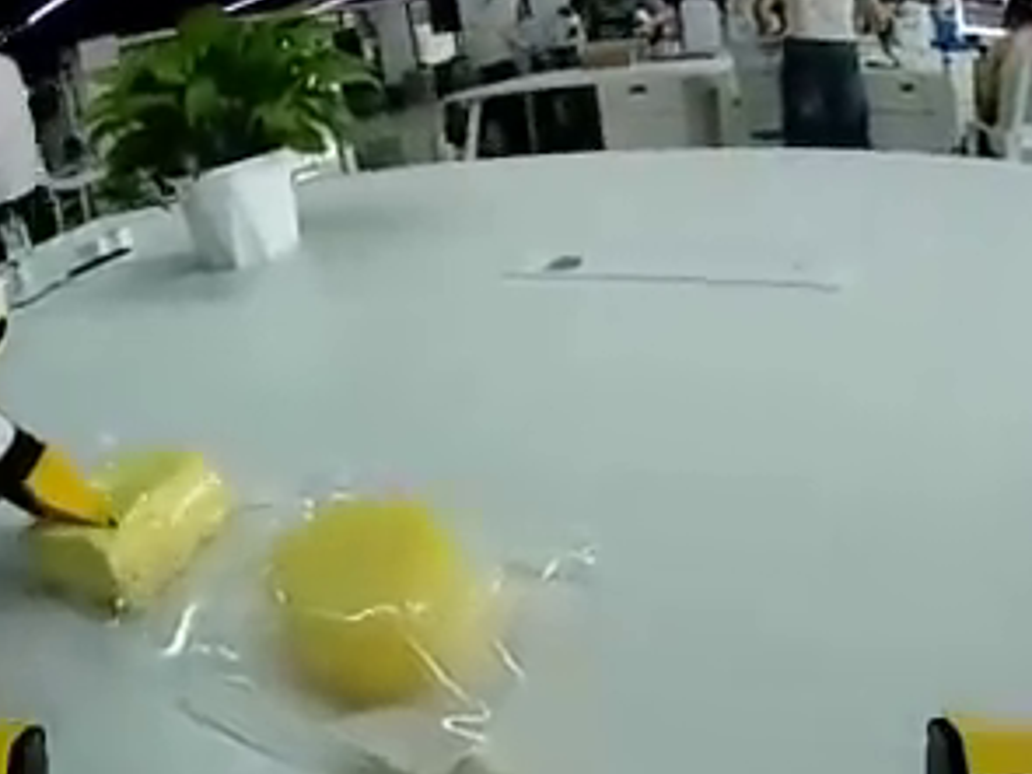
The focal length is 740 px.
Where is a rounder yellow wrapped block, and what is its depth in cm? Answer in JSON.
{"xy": [379, 604], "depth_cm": 24.0}
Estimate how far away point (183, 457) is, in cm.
36.1
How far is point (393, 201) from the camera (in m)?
1.103
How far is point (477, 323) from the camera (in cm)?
56.2
